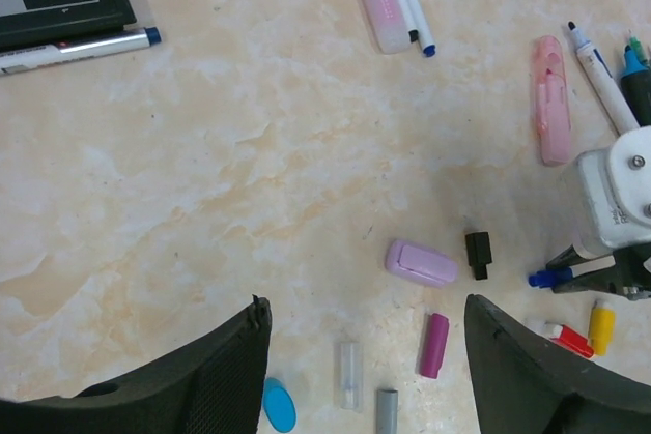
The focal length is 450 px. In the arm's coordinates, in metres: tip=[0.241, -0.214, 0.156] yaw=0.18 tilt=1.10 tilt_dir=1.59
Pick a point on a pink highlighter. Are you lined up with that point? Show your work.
Pink highlighter: pixel (552, 95)
Going straight down, the gripper lands at: (302, 323)
Gap right in the image ≈ 0.187 m
Gap up in the image ≈ 0.180 m
Image right, in the arm's axes = (cos(yaw), sin(yaw)) = (cos(0.18), sin(0.18)) = (0.984, 0.179)
Image up, in the arm's axes = (-sin(yaw), cos(yaw)) = (-0.179, 0.984)
Move = gap right × image right + gap up × image up = 0.187 × (0.984, 0.179) + 0.180 × (-0.179, 0.984) = (0.152, 0.211) m
Target = tip + move = (0.241, -0.214) + (0.152, 0.211) = (0.393, -0.003) m
Distance to move = √(0.152² + 0.211²) = 0.260 m
Lined up (within 0.02 m)? 0.260 ≥ 0.02, so no
